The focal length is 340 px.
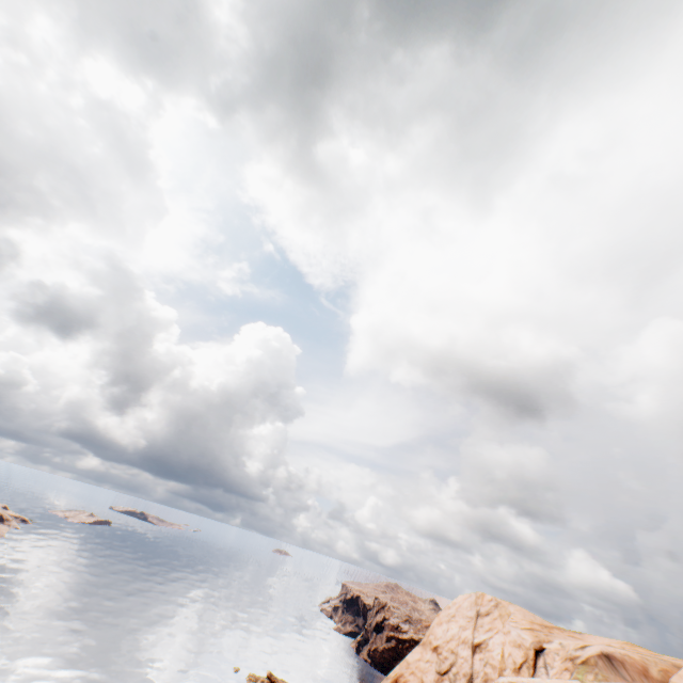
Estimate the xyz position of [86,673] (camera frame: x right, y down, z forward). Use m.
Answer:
(-41.13, 53.72, 55.19)

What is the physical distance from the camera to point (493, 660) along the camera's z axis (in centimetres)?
4150

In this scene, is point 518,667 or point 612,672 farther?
point 518,667

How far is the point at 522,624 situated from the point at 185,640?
75757 millimetres

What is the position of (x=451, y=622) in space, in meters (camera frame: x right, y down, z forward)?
(16.46, 41.92, 50.91)

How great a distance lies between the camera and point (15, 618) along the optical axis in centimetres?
6519

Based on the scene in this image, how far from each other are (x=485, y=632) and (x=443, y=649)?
7155 millimetres

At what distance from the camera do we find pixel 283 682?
2739 inches

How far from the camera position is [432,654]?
1943 inches

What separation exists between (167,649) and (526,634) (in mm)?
72612

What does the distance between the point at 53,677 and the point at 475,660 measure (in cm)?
6248

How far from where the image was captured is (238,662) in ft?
245

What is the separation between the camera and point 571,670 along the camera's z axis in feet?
99.5

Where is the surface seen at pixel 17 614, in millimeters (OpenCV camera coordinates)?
(-63486, 53445, 66938)

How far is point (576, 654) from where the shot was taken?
103 feet

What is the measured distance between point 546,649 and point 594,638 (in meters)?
10.5

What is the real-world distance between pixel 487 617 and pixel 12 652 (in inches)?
2935

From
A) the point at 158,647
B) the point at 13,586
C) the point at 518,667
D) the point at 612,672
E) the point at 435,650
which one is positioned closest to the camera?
the point at 612,672

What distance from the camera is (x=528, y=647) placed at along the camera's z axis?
36.7 metres

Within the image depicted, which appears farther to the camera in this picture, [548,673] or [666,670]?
[548,673]

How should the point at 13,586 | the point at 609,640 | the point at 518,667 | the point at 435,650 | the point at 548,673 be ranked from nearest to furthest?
the point at 548,673
the point at 518,667
the point at 609,640
the point at 435,650
the point at 13,586

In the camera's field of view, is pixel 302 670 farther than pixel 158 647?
Yes

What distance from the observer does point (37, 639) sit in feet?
199
